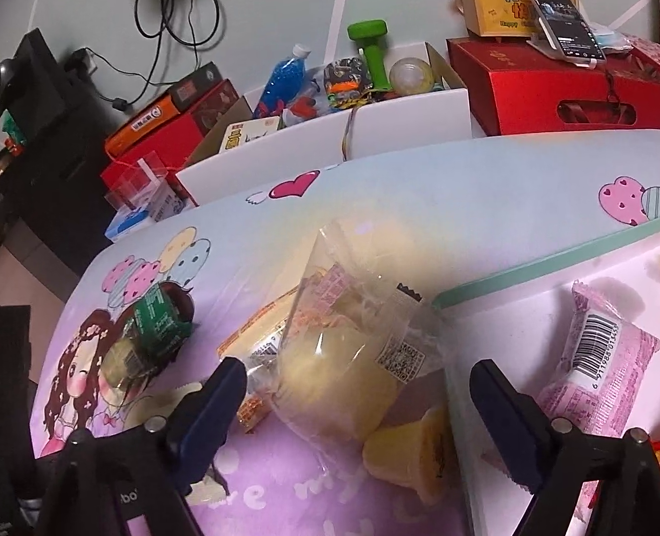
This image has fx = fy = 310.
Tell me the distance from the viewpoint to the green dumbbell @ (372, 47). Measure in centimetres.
I'd say 45.9 cm.
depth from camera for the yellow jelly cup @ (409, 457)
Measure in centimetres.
Its depth is about 10.7 cm.
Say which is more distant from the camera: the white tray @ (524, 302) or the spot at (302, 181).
It's the spot at (302, 181).
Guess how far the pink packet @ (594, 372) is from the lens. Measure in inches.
About 3.5 in from the camera.
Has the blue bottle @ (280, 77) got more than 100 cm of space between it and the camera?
no
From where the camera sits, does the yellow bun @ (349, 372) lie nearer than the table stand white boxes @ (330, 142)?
yes
